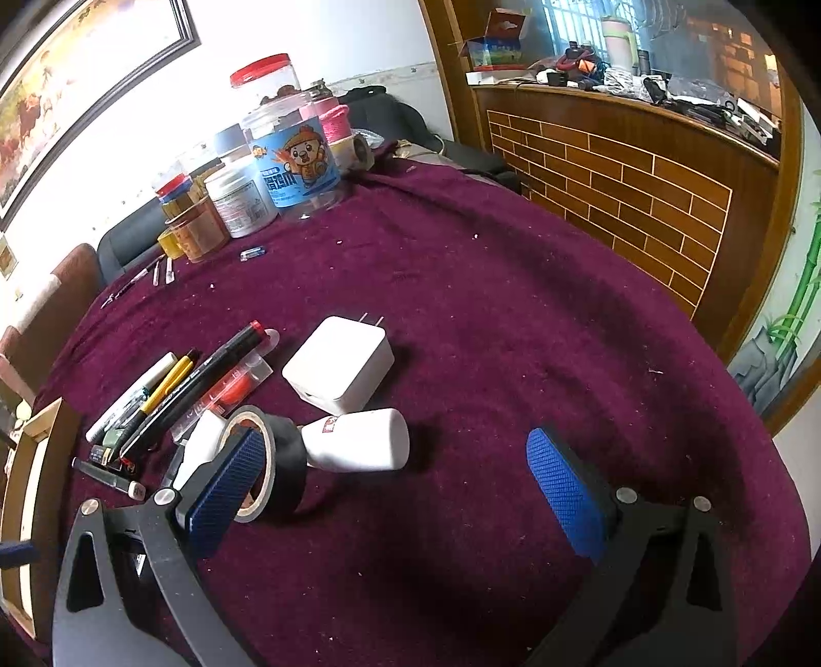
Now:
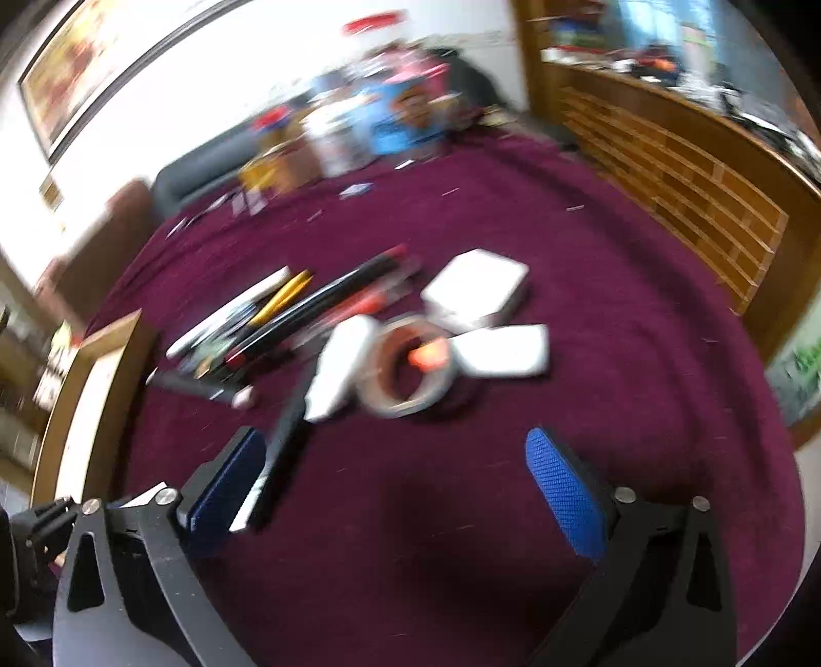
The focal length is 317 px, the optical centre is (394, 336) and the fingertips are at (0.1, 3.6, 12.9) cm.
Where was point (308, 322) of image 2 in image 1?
[189, 408]
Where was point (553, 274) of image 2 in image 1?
[445, 323]
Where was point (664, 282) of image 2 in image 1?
[588, 307]
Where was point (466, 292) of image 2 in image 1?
[322, 368]
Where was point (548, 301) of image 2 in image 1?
[434, 360]
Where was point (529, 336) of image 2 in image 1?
[379, 424]
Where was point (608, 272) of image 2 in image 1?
[516, 307]
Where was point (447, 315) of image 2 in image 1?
[307, 396]
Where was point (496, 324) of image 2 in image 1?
[349, 408]
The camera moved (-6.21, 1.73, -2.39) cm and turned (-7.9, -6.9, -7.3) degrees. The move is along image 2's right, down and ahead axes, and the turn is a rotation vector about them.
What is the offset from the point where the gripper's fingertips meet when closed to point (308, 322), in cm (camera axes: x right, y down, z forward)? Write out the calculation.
Same point in image 1: (189, 408)
Lens distortion: too large to triangulate
Depth: about 21.1 cm
Right of the camera: about -5.9 cm
Down from the camera: about -1.0 cm
Offset = (right, down, depth) - fingertips = (-5.9, -1.0, 21.1) - (0.1, 3.6, 12.9) = (-6.0, -4.6, 8.2) cm
Would closing now pinch that exact spot? no
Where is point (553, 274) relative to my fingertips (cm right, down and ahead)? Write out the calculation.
Same point in image 1: (445, 323)
Lens distortion: too large to triangulate
Depth: about 21.0 cm
Right of the camera: about 11.8 cm
Down from the camera: about -4.6 cm
Offset = (right, down, depth) - fingertips = (11.8, -4.6, 21.0) - (0.1, 3.6, 12.9) = (11.7, -8.2, 8.1) cm
Would closing now pinch that exact spot? no
